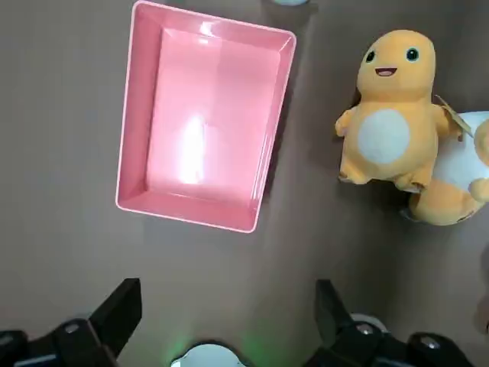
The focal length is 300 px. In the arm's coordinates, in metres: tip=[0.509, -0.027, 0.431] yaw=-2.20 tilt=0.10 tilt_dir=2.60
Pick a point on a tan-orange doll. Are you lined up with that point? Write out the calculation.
Tan-orange doll: at (391, 131)
Going straight down, the gripper lands at: (243, 163)
Error right in the image: about 0.226 m
Error up in the image: about 0.064 m
Image right, in the arm's axes = (cos(yaw), sin(yaw)) = (cos(-2.20), sin(-2.20)) = (-0.589, -0.808)
Image up, in the arm's axes = (-sin(yaw), cos(yaw)) = (0.808, -0.589)
Move = error right * image right + error up * image up = 0.226 * (-0.589, -0.808) + 0.064 * (0.808, -0.589) = (-0.081, -0.220) m
Goal = tip + move = (0.509, -0.027) + (-0.081, -0.220) = (0.428, -0.247) m
Distance to move = sqrt((-0.081)^2 + (-0.220)^2) = 0.234 m
Lined up (within 0.02 m)? 0.234 >= 0.02, so no
